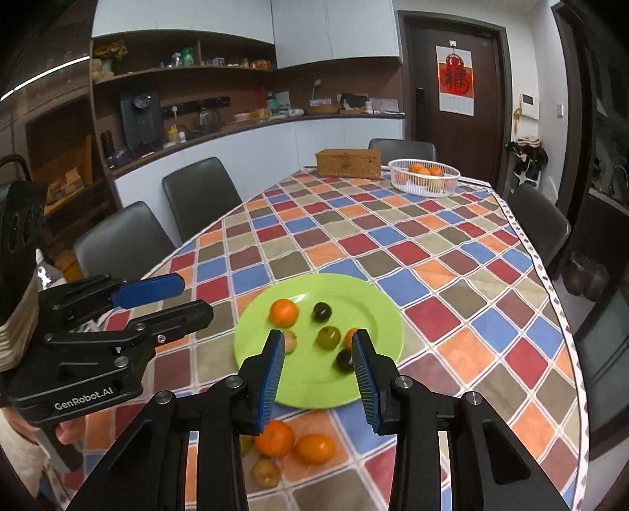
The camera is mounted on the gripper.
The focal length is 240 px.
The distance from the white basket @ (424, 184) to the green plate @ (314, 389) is 0.701 meters.
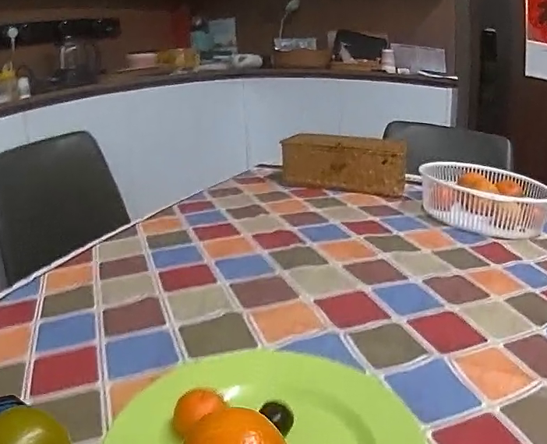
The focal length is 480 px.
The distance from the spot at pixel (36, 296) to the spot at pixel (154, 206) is 1.085 meters.
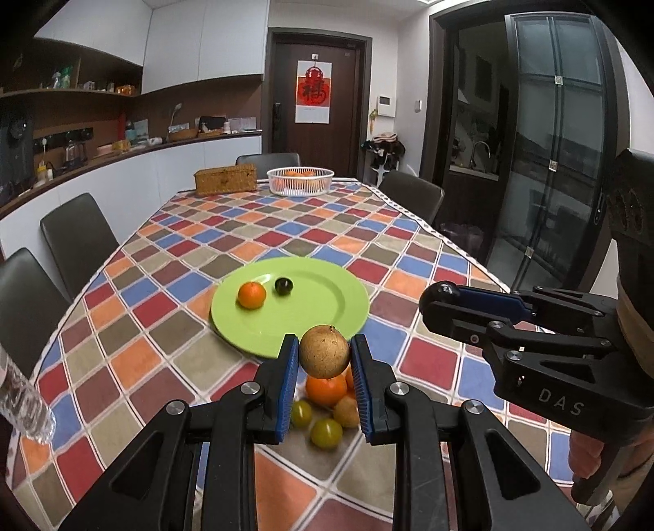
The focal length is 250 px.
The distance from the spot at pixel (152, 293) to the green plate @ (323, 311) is 0.301 meters.
